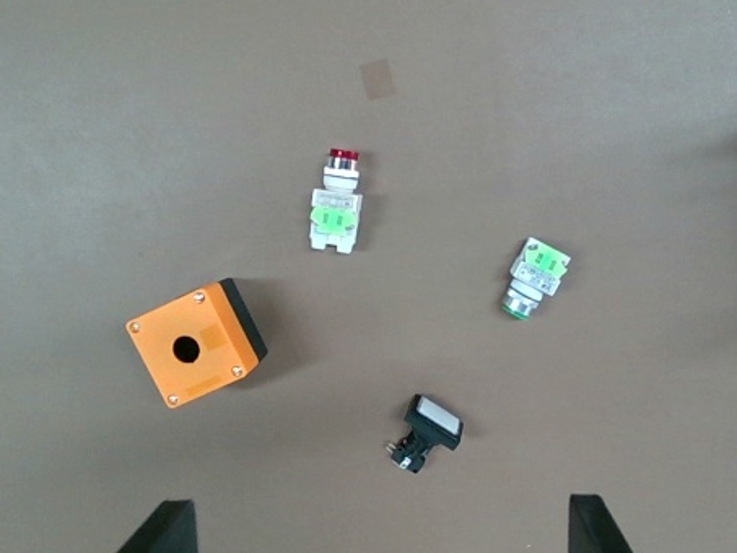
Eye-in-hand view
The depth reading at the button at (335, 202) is 509 mm.
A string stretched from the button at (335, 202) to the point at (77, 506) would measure 379 mm.
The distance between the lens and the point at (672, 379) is 528 mm.
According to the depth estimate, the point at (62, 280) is 575 mm from the camera.
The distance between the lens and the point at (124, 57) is 540 mm.
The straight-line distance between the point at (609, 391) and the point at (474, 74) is 295 mm.
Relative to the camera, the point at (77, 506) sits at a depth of 608 mm.
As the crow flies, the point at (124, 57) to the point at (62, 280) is 199 mm.
